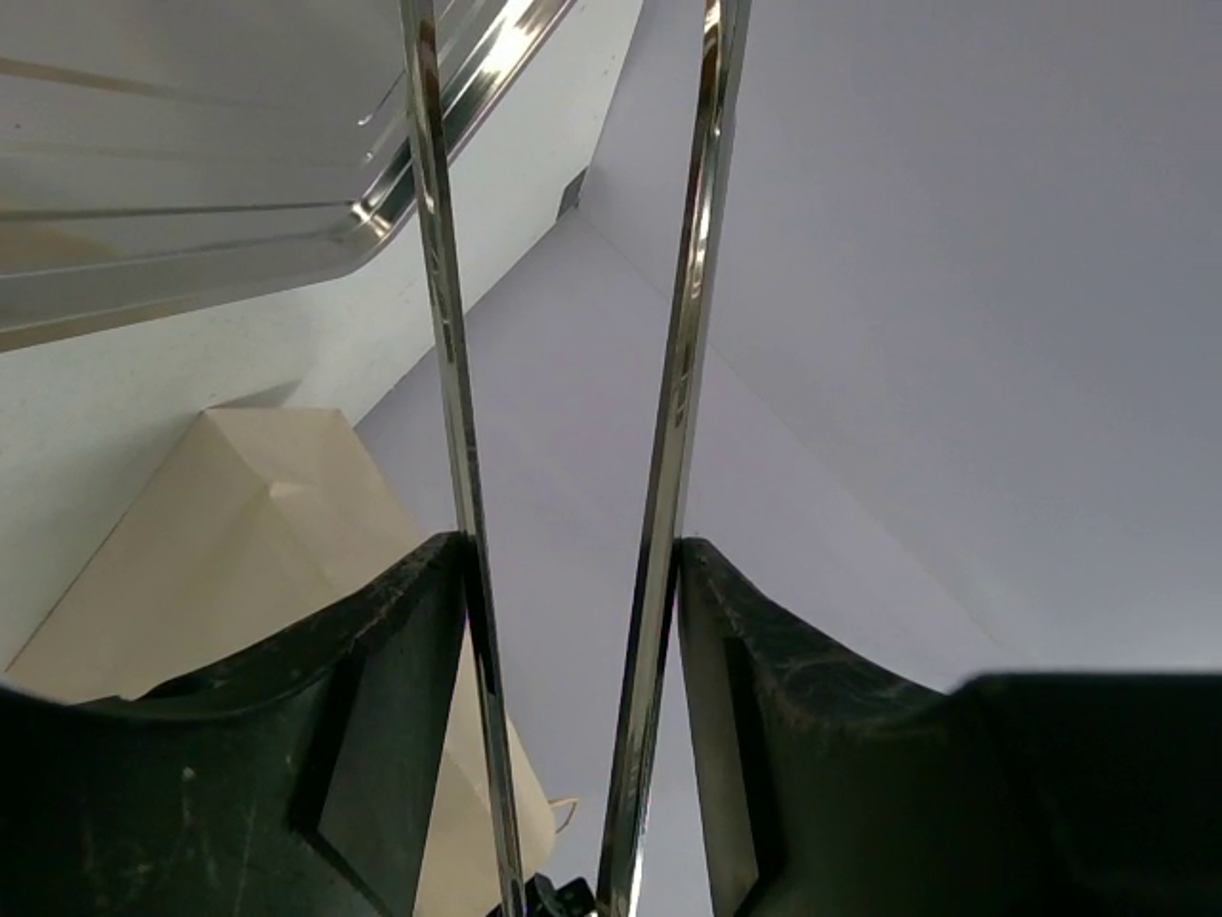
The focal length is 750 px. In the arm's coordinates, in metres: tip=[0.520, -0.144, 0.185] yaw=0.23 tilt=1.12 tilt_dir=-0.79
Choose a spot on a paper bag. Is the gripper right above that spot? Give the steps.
Paper bag: at (270, 514)
Where the gripper would land: (472, 464)
Error right in the image ~ -0.165 m
Error up in the image ~ -0.254 m
Image right, in the arm's axes = (cos(yaw), sin(yaw)) = (cos(0.23), sin(0.23)) = (0.974, 0.228)
Image up, in the arm's axes = (-sin(yaw), cos(yaw)) = (-0.228, 0.974)
Move = error right * image right + error up * image up = -0.165 * (0.974, 0.228) + (-0.254) * (-0.228, 0.974) = (-0.103, -0.285) m
Target = tip + move = (0.520, -0.144) + (-0.103, -0.285) = (0.417, -0.429) m
Length of the move = sqrt((-0.103)**2 + (-0.285)**2) = 0.303 m
Lined up (within 0.02 m)? 0.303 >= 0.02, so no
